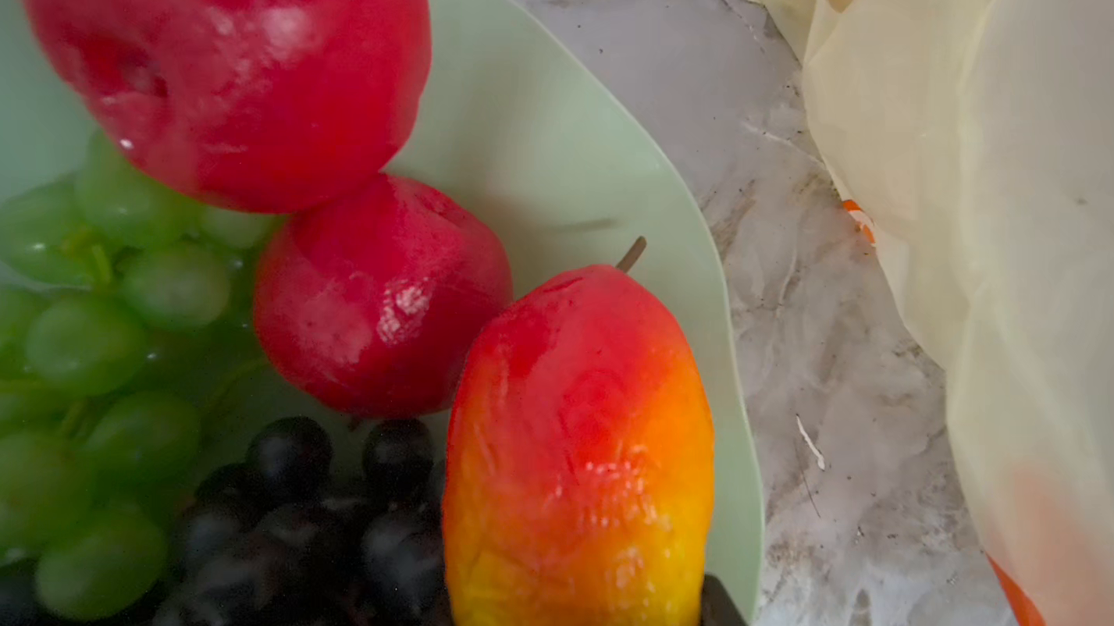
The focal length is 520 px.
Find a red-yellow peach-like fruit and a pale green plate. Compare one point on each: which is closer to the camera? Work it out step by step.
Red-yellow peach-like fruit: pixel (579, 511), depth ≈ 7.4 cm
Pale green plate: pixel (567, 168), depth ≈ 12.9 cm
Depths: 7.4 < 12.9
Closer: red-yellow peach-like fruit
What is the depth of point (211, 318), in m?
0.117
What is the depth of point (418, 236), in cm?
11.3
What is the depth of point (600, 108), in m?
0.122
